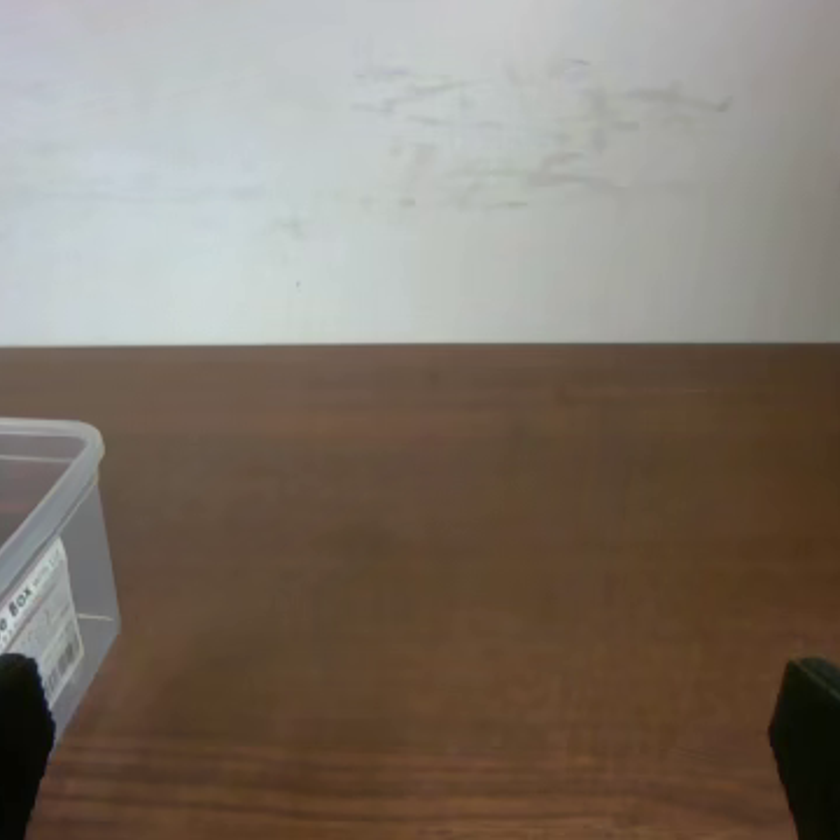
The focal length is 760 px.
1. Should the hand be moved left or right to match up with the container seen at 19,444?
left
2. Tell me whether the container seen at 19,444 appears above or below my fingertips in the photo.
above
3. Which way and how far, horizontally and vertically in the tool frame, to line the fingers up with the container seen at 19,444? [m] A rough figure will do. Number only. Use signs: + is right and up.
[-0.16, -0.07]
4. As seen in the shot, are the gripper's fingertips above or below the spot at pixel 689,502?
below
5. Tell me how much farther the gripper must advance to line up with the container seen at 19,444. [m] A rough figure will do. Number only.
0.20
